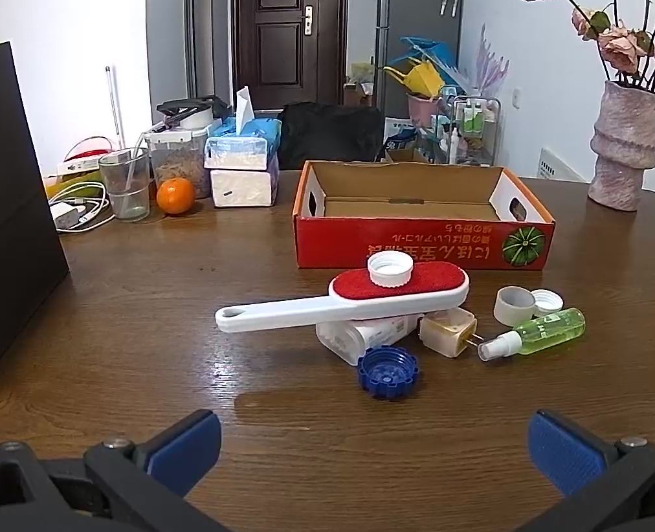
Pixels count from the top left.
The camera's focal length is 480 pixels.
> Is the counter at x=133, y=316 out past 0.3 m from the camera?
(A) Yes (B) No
A
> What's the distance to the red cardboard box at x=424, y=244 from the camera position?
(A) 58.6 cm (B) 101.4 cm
A
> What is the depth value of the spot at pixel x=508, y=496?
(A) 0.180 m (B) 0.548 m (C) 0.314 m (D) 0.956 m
C
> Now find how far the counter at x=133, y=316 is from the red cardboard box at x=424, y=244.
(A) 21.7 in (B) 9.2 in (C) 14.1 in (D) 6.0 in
C
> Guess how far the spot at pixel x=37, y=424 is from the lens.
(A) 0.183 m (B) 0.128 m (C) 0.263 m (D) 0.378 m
D
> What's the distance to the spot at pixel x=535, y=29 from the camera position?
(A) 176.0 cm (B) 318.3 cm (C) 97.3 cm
A
